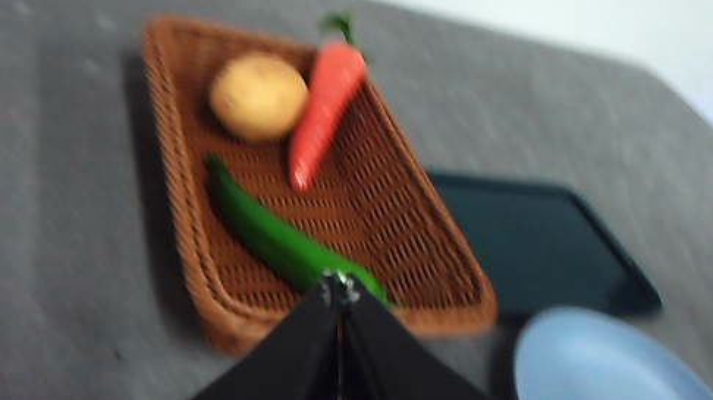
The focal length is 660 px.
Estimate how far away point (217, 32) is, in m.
0.52
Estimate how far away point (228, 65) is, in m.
0.53
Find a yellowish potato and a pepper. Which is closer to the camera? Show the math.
Yellowish potato: at (257, 95), depth ≈ 47.2 cm
Pepper: at (278, 229), depth ≈ 41.2 cm
Compare the depths: 41.2 < 47.2
Closer to the camera: pepper
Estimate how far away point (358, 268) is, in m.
0.41
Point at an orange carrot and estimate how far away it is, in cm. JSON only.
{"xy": [326, 107], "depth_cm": 51.6}
